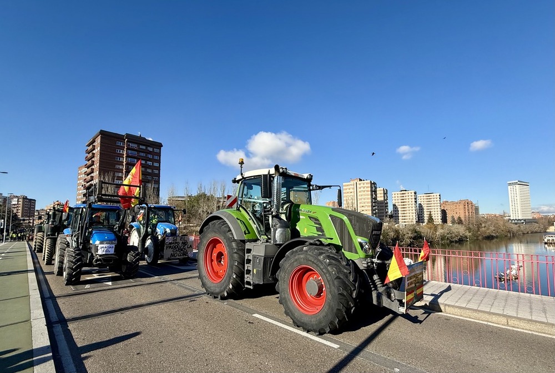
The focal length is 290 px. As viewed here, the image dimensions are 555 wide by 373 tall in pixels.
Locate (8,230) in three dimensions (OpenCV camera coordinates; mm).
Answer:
(-46588, 7693, 50469)

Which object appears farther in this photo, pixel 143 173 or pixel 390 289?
pixel 143 173

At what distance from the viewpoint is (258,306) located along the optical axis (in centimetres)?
553

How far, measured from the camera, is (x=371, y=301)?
418 cm

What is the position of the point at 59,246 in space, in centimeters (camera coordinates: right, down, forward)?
(-646, 178, 864)

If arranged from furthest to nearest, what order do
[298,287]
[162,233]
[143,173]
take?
[143,173]
[162,233]
[298,287]

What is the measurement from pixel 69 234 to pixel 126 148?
7079 centimetres

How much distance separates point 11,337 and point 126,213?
5.41 metres

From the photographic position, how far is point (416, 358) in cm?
351

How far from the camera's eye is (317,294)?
4.36m

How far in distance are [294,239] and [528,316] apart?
400 centimetres

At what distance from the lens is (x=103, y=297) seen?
6301 mm

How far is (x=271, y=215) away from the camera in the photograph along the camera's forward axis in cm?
543

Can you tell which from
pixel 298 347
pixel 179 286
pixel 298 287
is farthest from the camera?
pixel 179 286

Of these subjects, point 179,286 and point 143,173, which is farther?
point 143,173

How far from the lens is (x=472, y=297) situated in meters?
6.05

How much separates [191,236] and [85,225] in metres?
5.04

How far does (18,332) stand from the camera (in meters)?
4.28

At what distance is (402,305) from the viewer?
4102 mm

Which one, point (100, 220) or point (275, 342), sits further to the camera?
point (100, 220)

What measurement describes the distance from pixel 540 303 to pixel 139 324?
726 cm

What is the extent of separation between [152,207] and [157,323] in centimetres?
864

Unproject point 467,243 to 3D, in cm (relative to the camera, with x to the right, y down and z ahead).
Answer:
(2367, 714, 3638)
